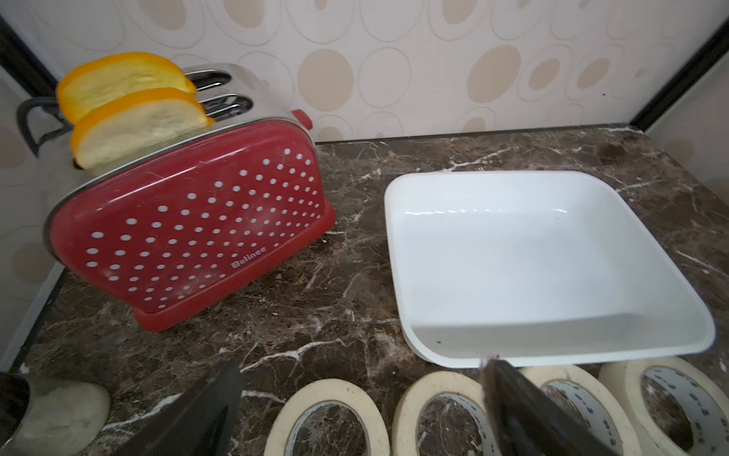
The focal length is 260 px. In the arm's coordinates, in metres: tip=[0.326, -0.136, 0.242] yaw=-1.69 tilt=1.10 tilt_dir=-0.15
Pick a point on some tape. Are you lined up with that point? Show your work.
Tape: pixel (327, 391)
Spot straight below the gripper: (352, 407)
Gap right in the picture ≈ -0.025 m
Gap up in the picture ≈ 0.012 m
Picture right, in the arm's axes = (cos(yaw), sin(yaw)) = (cos(-1.69), sin(-1.69)) = (-0.119, -0.993)
Picture up, in the arm's axes = (-sin(yaw), cos(yaw)) = (0.993, -0.119)
Move = gap right × picture right + gap up × picture up = -0.025 × (-0.119, -0.993) + 0.012 × (0.993, -0.119) = (0.015, 0.023) m
Goal = tip + move = (0.326, -0.136) + (0.015, 0.023) = (0.341, -0.113) m
Distance to move = √(0.015² + 0.023²) = 0.027 m
Lined up (within 0.02 m)? 0.027 ≥ 0.02, so no
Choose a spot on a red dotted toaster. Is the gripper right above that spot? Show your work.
Red dotted toaster: pixel (188, 217)
Spot straight below the gripper: (352, 407)
Gap right in the picture ≈ -0.157 m
Gap up in the picture ≈ 0.133 m
Picture right, in the arm's axes = (cos(yaw), sin(yaw)) = (cos(-1.69), sin(-1.69)) = (-0.119, -0.993)
Picture up, in the arm's axes = (-sin(yaw), cos(yaw)) = (0.993, -0.119)
Move = gap right × picture right + gap up × picture up = -0.157 × (-0.119, -0.993) + 0.133 × (0.993, -0.119) = (0.151, 0.140) m
Goal = tip + move = (0.326, -0.136) + (0.151, 0.140) = (0.477, 0.004) m
Distance to move = √(0.151² + 0.140²) = 0.206 m
Lined up (within 0.02 m)? 0.206 ≥ 0.02, so no
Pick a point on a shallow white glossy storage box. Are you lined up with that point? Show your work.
Shallow white glossy storage box: pixel (535, 276)
Spot straight below the gripper: (352, 407)
Gap right in the picture ≈ 0.268 m
Gap up in the picture ≈ 0.153 m
Picture right, in the arm's axes = (cos(yaw), sin(yaw)) = (cos(-1.69), sin(-1.69)) = (-0.119, -0.993)
Picture up, in the arm's axes = (-sin(yaw), cos(yaw)) = (0.993, -0.119)
Move = gap right × picture right + gap up × picture up = 0.268 × (-0.119, -0.993) + 0.153 × (0.993, -0.119) = (0.120, -0.284) m
Goal = tip + move = (0.326, -0.136) + (0.120, -0.284) = (0.446, -0.420) m
Distance to move = √(0.120² + (-0.284)²) = 0.308 m
Lined up (within 0.02 m)? 0.308 ≥ 0.02, so no
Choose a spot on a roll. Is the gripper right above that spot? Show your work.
Roll: pixel (601, 410)
Spot straight below the gripper: (352, 407)
Gap right in the picture ≈ 0.259 m
Gap up in the picture ≈ -0.003 m
Picture right, in the arm's axes = (cos(yaw), sin(yaw)) = (cos(-1.69), sin(-1.69)) = (-0.119, -0.993)
Picture up, in the arm's axes = (-sin(yaw), cos(yaw)) = (0.993, -0.119)
Move = gap right × picture right + gap up × picture up = 0.259 × (-0.119, -0.993) + (-0.003) × (0.993, -0.119) = (-0.034, -0.257) m
Goal = tip + move = (0.326, -0.136) + (-0.034, -0.257) = (0.292, -0.393) m
Distance to move = √((-0.034)² + (-0.257)²) = 0.259 m
Lined up (within 0.02 m)? 0.259 ≥ 0.02, so no
